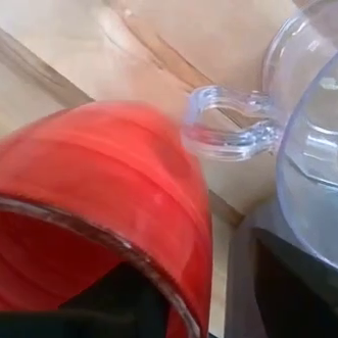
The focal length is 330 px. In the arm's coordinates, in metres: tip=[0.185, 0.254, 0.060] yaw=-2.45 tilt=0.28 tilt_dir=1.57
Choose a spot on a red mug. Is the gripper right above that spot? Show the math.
Red mug: pixel (55, 213)
Going straight down, the gripper lands at: (229, 154)
Error right in the image ≈ -0.030 m
Error up in the image ≈ 0.035 m, after correcting for the viewing angle (in raw pixels, the point is below the landing spot)
Image right, in the arm's axes = (cos(yaw), sin(yaw)) = (cos(-2.45), sin(-2.45)) = (-0.770, -0.638)
Image up, in the arm's axes = (-sin(yaw), cos(yaw)) = (0.638, -0.770)
Move = error right · image right + error up · image up = -0.030 · (-0.770, -0.638) + 0.035 · (0.638, -0.770) = (0.045, -0.008) m
New position = tip + move = (0.185, 0.254) + (0.045, -0.008) = (0.230, 0.246) m
Length of the move = √(0.045² + (-0.008)²) = 0.046 m
Lined up (within 0.02 m)? 0.046 ≥ 0.02, so no
